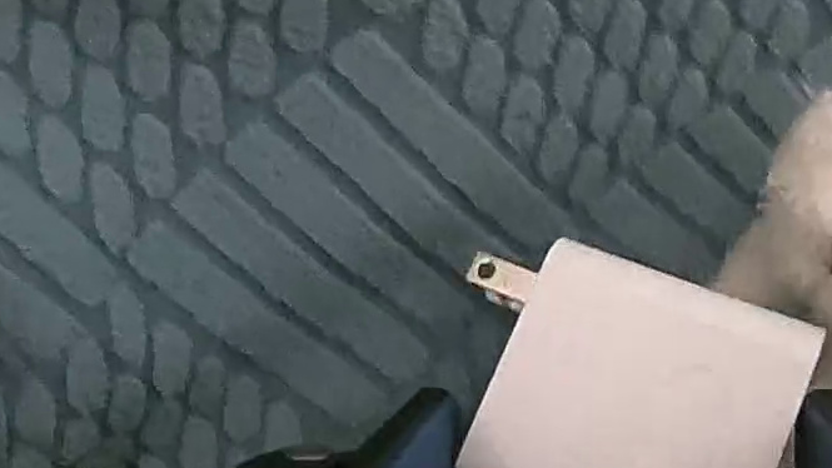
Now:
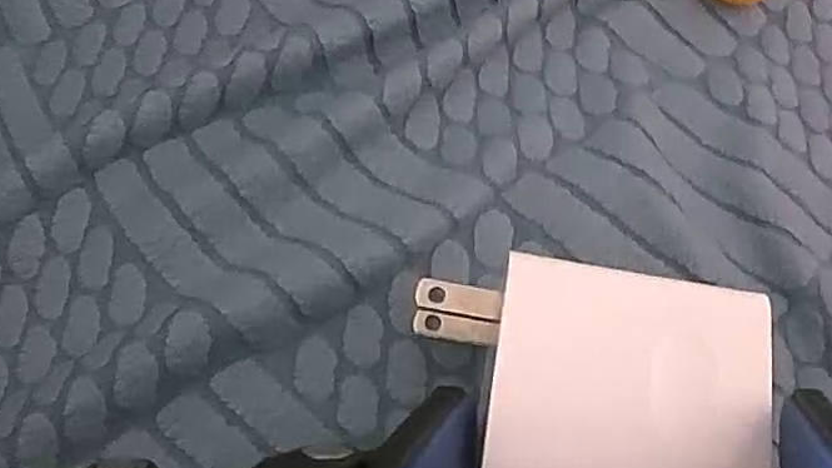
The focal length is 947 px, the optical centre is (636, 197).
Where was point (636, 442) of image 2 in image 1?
moved
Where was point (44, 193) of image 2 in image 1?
out of view
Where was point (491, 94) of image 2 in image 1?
out of view
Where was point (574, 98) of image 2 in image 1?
out of view
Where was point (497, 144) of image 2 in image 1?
out of view
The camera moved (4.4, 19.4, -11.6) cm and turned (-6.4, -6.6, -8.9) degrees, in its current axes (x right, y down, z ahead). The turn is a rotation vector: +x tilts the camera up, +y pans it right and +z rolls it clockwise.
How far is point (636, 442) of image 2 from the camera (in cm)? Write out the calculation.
Match in image 1: it moved, so can't triangulate
Depth by eye ≈ 13.5 cm
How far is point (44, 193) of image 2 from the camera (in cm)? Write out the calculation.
Match in image 1: out of view, so can't triangulate
Depth by eye ≈ 16.9 cm
